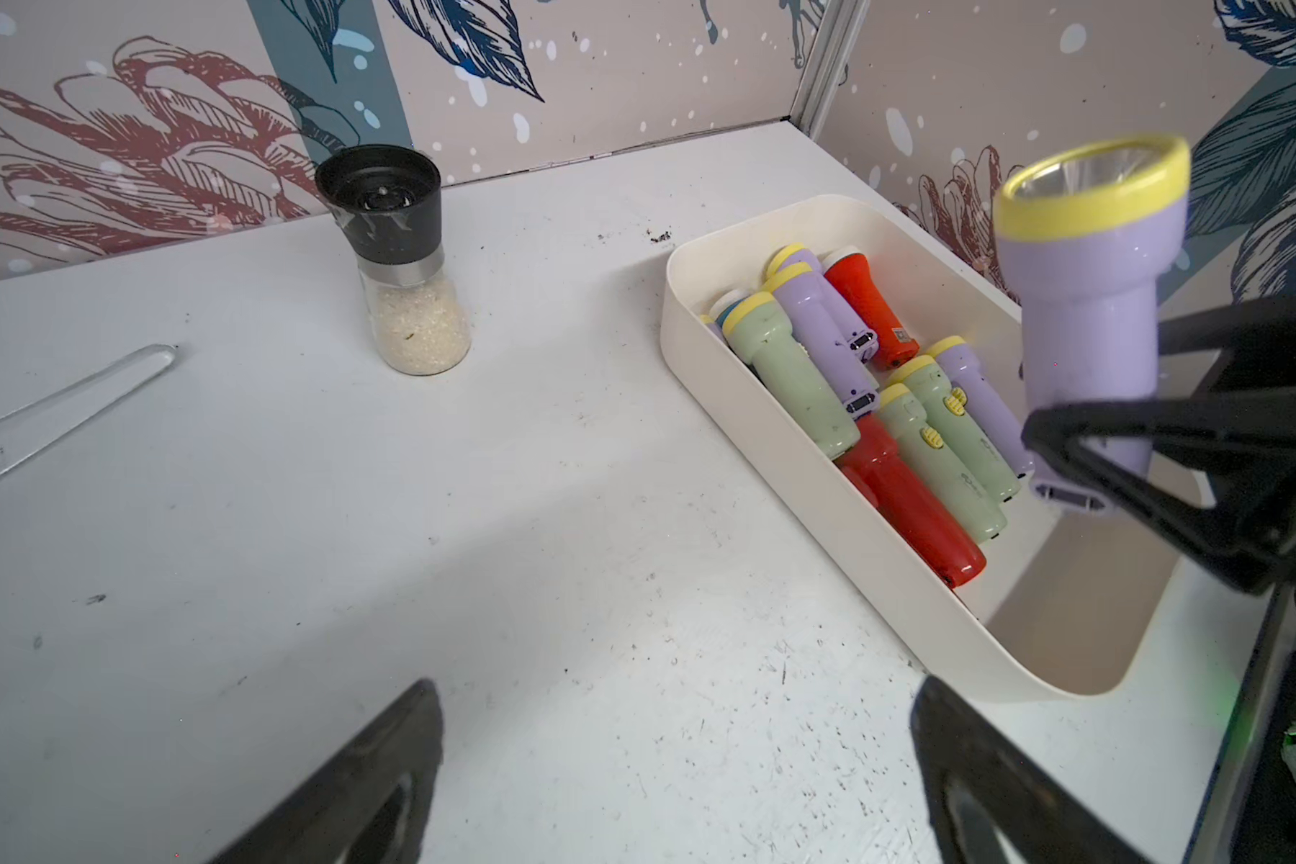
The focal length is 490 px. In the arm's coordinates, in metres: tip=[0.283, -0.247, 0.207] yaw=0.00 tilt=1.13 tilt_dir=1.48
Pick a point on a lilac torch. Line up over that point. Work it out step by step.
Lilac torch: pixel (1086, 299)
Going straight down, the gripper lands at: (600, 772)
Error right in the picture: about 0.122 m
Error up in the picture: about 0.100 m
Picture right, in the arm's axes = (cos(yaw), sin(yaw)) = (cos(0.00), sin(0.00)) = (1.000, 0.000)
Picture up, in the arm's axes = (-sin(yaw), cos(yaw)) = (0.000, 1.000)
Move = error right * picture right + error up * picture up = 0.122 * (1.000, 0.000) + 0.100 * (0.000, 1.000) = (0.122, 0.100) m
Target = tip + move = (0.283, -0.247) + (0.122, 0.100) = (0.405, -0.147) m
Length of the move = sqrt(0.122^2 + 0.100^2) = 0.158 m
Already lined up (within 0.02 m)? 0.158 >= 0.02, so no
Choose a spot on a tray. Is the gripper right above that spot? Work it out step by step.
Tray: pixel (804, 486)
Going straight down, the gripper lands at: (600, 772)
Error right in the picture: about 0.116 m
Error up in the picture: about 0.143 m
Picture right, in the arm's axes = (cos(yaw), sin(yaw)) = (cos(0.00), sin(0.00)) = (1.000, 0.000)
Picture up, in the arm's axes = (-sin(yaw), cos(yaw)) = (0.000, 1.000)
Move = error right * picture right + error up * picture up = 0.116 * (1.000, 0.000) + 0.143 * (0.000, 1.000) = (0.116, 0.143) m
Target = tip + move = (0.283, -0.247) + (0.116, 0.143) = (0.399, -0.104) m
Length of the move = sqrt(0.116^2 + 0.143^2) = 0.184 m
Lined up (within 0.02 m)? 0.184 >= 0.02, so no
